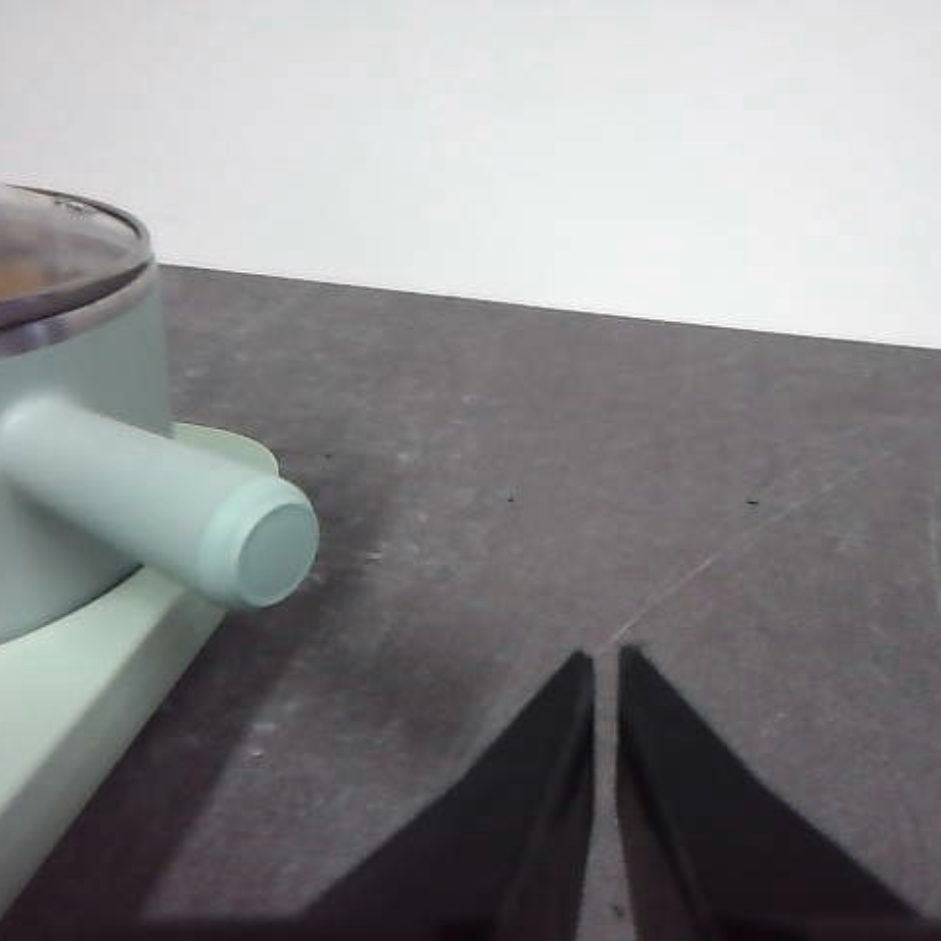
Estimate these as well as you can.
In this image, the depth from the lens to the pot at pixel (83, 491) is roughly 8.3 in.
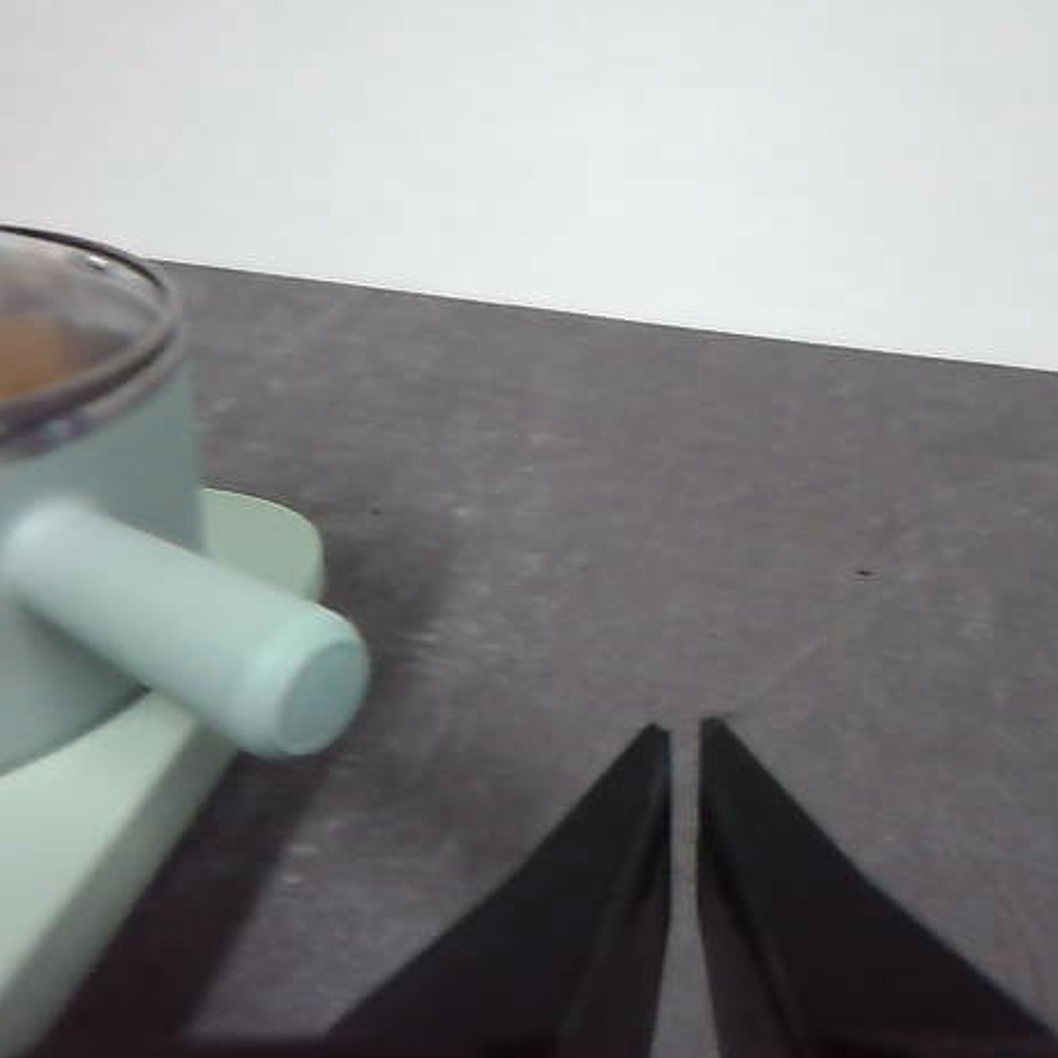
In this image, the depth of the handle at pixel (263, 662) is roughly 7.9 in.
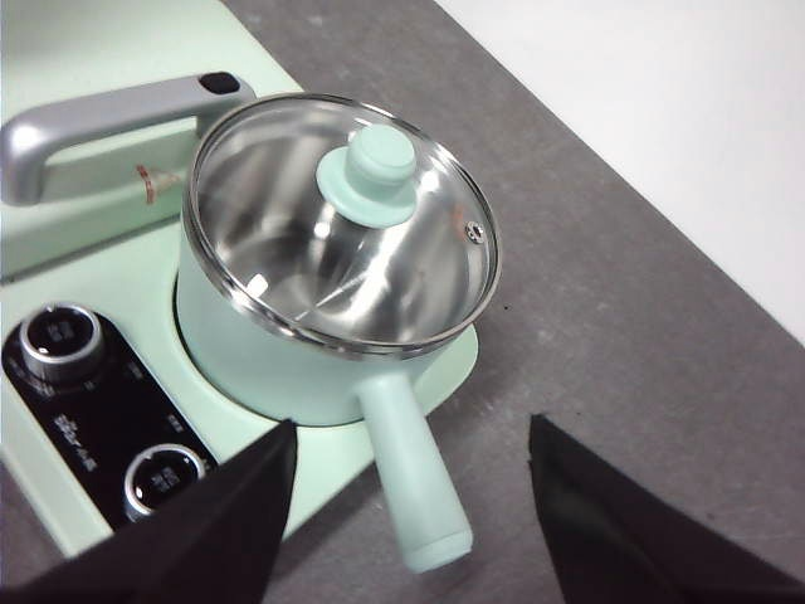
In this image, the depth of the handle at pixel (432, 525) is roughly 9.1 in.
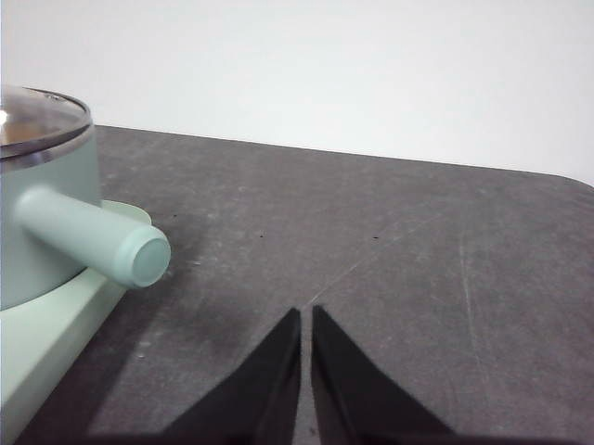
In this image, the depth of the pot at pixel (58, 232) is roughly 8.3 in.
